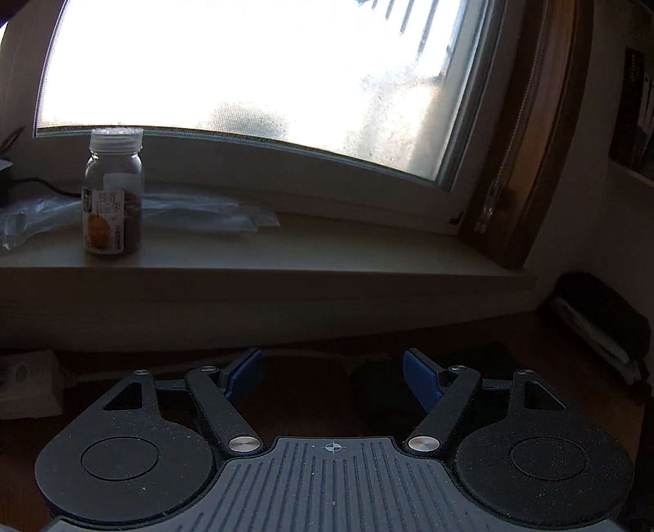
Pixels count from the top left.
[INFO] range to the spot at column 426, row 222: 473 millimetres
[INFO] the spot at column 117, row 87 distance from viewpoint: 206 millimetres
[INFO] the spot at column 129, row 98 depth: 220 millimetres
